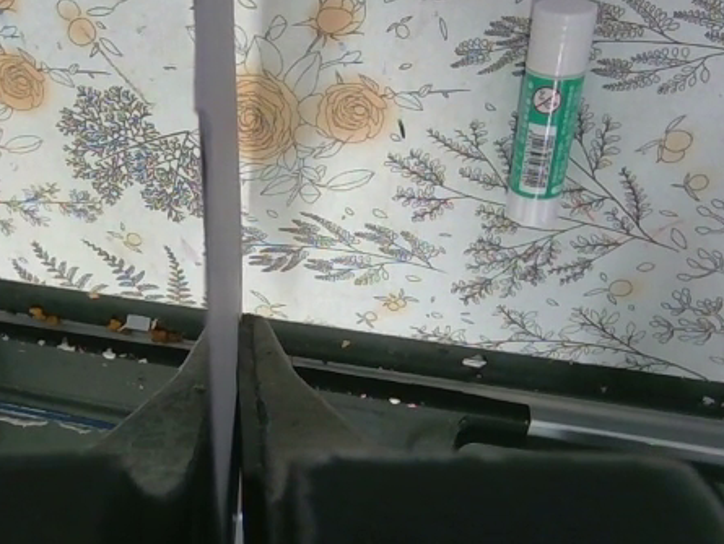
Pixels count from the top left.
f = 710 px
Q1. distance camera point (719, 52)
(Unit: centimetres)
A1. 26.0

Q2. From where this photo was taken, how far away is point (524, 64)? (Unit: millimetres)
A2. 267

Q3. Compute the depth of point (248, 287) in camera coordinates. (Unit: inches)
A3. 13.4

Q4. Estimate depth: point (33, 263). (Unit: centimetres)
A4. 34.5

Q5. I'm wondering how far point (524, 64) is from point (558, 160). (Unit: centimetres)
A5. 3.7

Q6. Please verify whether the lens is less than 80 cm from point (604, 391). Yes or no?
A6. yes

